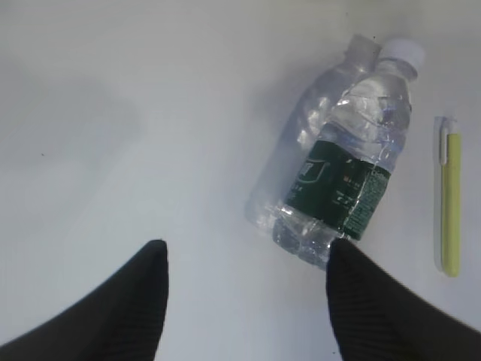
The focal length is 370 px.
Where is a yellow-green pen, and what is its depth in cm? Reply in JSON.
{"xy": [449, 198], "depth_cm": 30.7}
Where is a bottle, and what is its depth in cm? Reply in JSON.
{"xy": [349, 165], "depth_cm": 25.2}
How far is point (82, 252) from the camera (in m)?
0.295
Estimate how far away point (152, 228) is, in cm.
29.9
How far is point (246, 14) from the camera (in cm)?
30.8
